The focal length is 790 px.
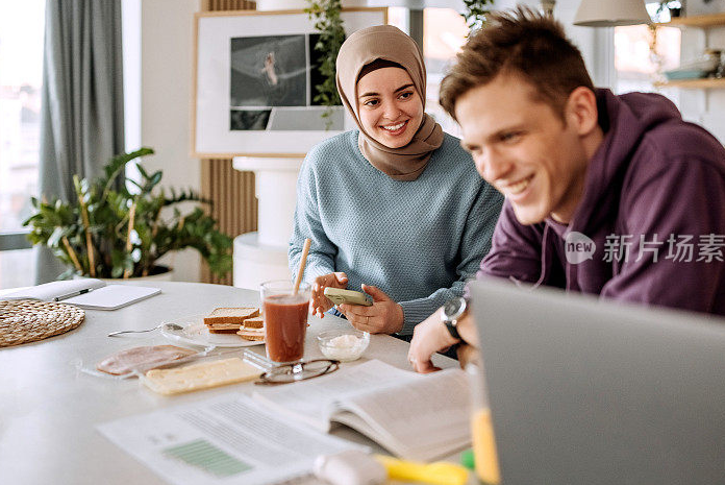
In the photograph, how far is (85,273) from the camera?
12.9 feet

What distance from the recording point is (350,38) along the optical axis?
213cm

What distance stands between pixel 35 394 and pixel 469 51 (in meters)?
0.88

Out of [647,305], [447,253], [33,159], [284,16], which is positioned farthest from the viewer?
[33,159]

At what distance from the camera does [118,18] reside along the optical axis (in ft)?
14.4

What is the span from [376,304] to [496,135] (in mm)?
623

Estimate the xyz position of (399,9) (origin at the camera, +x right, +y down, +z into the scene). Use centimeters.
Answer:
(22, -135, 463)

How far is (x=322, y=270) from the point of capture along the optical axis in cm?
206

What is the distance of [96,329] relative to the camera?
1701 mm

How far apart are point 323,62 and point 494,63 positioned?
2342mm

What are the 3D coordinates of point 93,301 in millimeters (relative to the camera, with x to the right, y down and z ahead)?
(-649, 143, 1925)

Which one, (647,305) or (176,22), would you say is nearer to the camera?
(647,305)

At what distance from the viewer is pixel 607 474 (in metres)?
0.78

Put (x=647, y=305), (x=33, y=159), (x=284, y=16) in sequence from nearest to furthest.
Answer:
(x=647, y=305) < (x=284, y=16) < (x=33, y=159)

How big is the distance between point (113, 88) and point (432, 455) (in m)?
3.86

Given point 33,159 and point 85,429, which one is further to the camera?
point 33,159

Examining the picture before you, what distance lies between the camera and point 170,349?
4.90ft

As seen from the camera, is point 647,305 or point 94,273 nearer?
point 647,305

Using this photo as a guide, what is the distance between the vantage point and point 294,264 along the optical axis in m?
2.20

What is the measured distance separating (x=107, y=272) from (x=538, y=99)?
3210mm

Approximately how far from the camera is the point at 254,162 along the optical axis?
12.0 feet

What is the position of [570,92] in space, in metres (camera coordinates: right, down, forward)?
(0.32, -0.23, 1.22)

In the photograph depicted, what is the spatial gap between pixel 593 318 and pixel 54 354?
1.12 m
